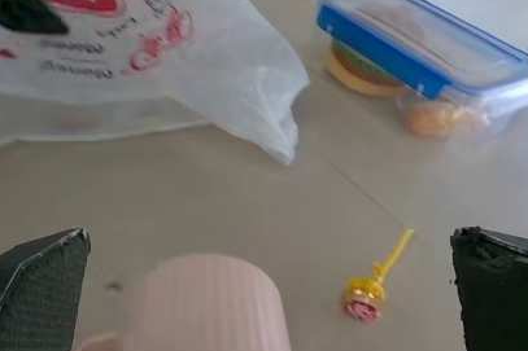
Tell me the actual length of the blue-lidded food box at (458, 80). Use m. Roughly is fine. It measures roughly 0.20 m.
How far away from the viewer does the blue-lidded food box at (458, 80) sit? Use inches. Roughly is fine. Roughly 16 in from the viewpoint.
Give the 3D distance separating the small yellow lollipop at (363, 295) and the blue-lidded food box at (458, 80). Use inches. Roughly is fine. Roughly 9 in in a straight line.
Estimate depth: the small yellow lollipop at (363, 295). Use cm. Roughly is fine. The camera is 29 cm from the small yellow lollipop at (363, 295).
